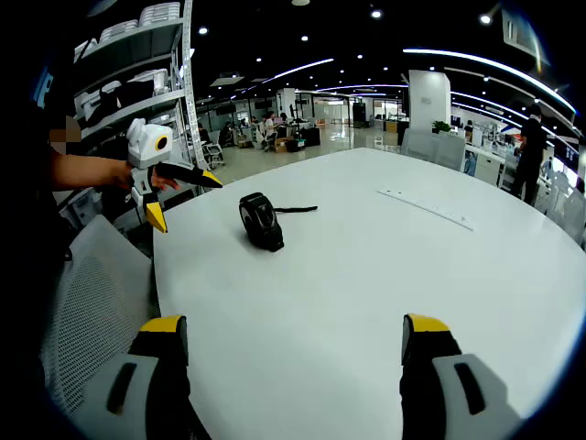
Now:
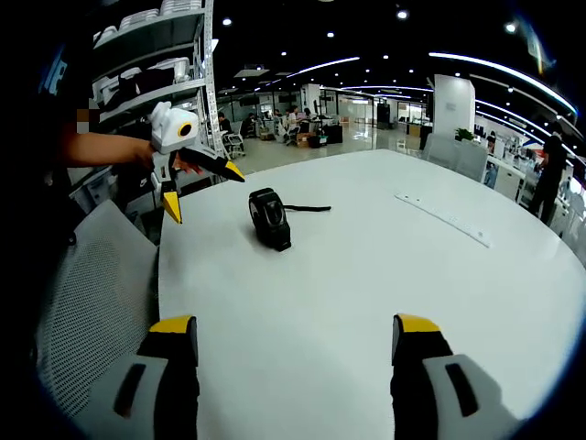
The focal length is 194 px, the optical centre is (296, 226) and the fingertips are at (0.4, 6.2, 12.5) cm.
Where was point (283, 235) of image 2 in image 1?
[275, 236]
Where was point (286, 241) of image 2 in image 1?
[279, 241]
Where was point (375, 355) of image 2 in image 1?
[378, 354]
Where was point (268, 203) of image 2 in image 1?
[259, 207]
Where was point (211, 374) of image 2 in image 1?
[208, 379]
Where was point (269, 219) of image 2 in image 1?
[261, 221]
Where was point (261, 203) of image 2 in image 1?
[252, 207]
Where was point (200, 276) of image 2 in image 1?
[196, 283]
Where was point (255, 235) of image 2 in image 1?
[247, 238]
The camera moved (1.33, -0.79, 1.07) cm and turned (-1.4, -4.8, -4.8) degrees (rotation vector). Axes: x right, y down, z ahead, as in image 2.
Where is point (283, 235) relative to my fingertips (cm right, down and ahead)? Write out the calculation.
Same point in image 1: (275, 236)
Lens distortion: small
With the camera's turn undone = (275, 236) rotated by (1.4, 4.8, 4.8) degrees = (291, 230)
Shift in x = 291 − 283 = 8 px, too small to triangulate
Estimated depth ≈ 31.8 cm
Right of the camera = (x − centre x) × depth ÷ focal length = (283 − 296) × 31.8 ÷ 194 = -2.1 cm
Down from the camera = (y − centre y) × depth ÷ focal length = (235 − 226) × 31.8 ÷ 194 = 1.5 cm
Offset = (right, down, depth) − fingertips = (-2.1, 1.5, 31.8) − (0.4, 6.2, 12.5) = (-2.5, -4.7, 19.3) cm
Would closing now pinch that exact spot? no
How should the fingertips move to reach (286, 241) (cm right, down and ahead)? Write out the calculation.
Same point in image 1: (279, 241)
Lens distortion: small
With the camera's turn undone = (279, 241) rotated by (1.4, 4.8, 4.8) degrees = (294, 235)
Shift in x = 294 − 286 = 8 px, too small to triangulate
Estimated depth ≈ 32.3 cm
Right of the camera = (x − centre x) × depth ÷ focal length = (286 − 296) × 32.3 ÷ 194 = -1.7 cm
Down from the camera = (y − centre y) × depth ÷ focal length = (241 − 226) × 32.3 ÷ 194 = 2.5 cm
Offset = (right, down, depth) − fingertips = (-1.7, 2.5, 32.3) − (0.4, 6.2, 12.5) = (-2.1, -3.7, 19.8) cm
Would closing now pinch that exact spot? no
